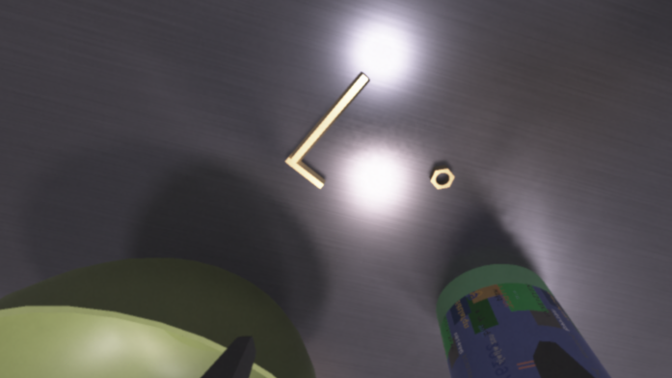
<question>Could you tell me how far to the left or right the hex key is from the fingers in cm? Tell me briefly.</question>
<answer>For the hex key: 2.8 centimeters left.</answer>
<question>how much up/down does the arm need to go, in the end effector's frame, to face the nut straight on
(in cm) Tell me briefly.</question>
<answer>2.4 centimeters up in the tool frame.</answer>
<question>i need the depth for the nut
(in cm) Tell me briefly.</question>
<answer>About 14.8 centimeters from the camera.</answer>
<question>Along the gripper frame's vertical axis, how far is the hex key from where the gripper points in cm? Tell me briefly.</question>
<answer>Looks like 5.1 centimeters up.</answer>
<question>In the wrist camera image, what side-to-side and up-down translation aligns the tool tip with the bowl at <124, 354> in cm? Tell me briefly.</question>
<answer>16.2 centimeters left and 9.4 centimeters down.</answer>
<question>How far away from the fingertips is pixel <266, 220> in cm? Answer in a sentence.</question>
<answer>Distance is 9.7 centimeters.</answer>
